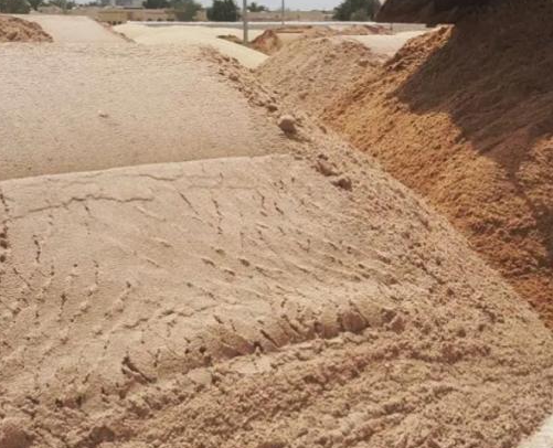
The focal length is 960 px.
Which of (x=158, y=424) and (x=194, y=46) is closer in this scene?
(x=158, y=424)

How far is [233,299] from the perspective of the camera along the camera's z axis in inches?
159

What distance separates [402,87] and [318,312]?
4347 millimetres

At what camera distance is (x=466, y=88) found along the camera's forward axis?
7.21 m

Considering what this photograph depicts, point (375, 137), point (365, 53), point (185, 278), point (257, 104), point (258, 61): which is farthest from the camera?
point (258, 61)

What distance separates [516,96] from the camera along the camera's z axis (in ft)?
21.8

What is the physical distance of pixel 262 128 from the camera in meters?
5.19

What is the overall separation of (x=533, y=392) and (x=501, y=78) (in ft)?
10.8

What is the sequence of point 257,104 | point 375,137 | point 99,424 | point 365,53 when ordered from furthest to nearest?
point 365,53
point 375,137
point 257,104
point 99,424

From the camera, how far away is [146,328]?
12.4 ft

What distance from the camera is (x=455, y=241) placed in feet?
17.5

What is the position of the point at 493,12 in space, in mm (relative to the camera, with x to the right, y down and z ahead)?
(1779, -1731, 7738)

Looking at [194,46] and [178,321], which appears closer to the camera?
[178,321]

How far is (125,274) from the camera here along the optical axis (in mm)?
3991

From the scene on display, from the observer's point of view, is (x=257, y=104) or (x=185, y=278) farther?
(x=257, y=104)

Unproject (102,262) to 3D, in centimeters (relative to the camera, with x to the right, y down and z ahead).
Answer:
(-71, 15, 402)

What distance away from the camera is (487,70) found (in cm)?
729

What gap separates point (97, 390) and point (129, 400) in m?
0.12

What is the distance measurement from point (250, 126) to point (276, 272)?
1137 mm

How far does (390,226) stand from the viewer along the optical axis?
196 inches

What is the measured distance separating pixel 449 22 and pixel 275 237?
14.2 feet

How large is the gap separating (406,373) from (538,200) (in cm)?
198

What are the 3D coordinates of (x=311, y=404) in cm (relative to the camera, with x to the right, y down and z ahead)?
(14, 69, 371)
